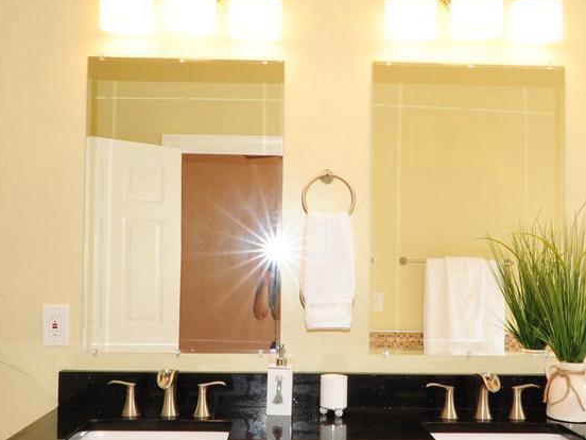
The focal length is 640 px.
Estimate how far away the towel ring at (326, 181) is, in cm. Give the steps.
Edge pixels: (300, 195), (356, 195)
True size: about 17.2 cm
Size in pixels = 356 - 300 = 56 px
Distance = focal length * true size / size in pixels = 640 * 17.2 / 56 = 196.6 cm
